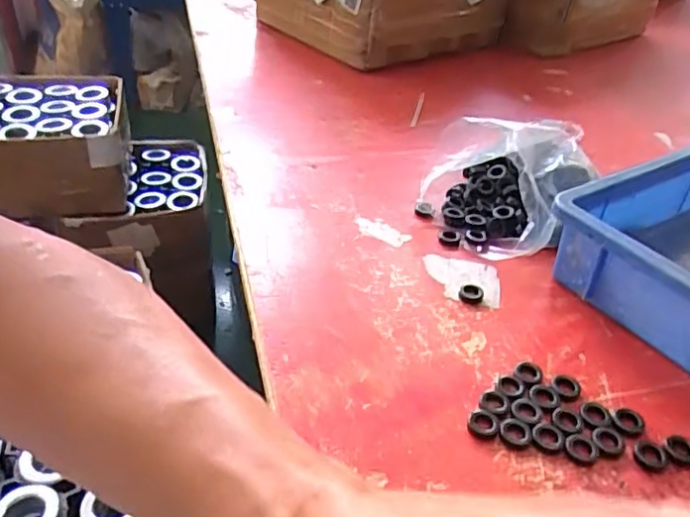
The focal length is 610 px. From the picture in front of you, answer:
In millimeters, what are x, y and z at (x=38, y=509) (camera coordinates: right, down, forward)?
(-393, 322, 783)

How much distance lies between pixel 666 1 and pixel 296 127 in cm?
112.9

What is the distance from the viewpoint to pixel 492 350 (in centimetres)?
46.1

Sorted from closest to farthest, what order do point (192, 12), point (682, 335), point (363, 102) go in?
point (682, 335), point (363, 102), point (192, 12)

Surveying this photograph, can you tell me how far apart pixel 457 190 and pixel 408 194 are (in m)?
0.050

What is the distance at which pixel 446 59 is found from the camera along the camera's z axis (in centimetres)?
96.5

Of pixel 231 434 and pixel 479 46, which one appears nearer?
pixel 231 434

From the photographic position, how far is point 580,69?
98.3cm

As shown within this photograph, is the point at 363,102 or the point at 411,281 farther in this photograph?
the point at 363,102

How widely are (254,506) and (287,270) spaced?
1.226 feet

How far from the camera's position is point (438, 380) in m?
0.438

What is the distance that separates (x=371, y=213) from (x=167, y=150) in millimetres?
1126

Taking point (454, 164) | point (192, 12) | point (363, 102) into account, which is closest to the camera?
point (454, 164)

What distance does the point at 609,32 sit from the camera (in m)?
1.088

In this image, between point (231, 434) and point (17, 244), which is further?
point (17, 244)

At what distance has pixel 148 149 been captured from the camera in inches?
62.51

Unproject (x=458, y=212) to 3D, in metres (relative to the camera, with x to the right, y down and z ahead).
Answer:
(0.111, -0.045, 0.595)

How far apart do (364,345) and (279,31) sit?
81.6 centimetres

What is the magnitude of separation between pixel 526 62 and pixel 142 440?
3.046 ft

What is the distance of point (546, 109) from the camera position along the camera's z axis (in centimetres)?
84.7

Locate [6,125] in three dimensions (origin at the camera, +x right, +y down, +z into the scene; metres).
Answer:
(-0.705, -0.278, 1.271)

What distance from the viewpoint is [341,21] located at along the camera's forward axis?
89.6cm

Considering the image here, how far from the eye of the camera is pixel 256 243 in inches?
22.04
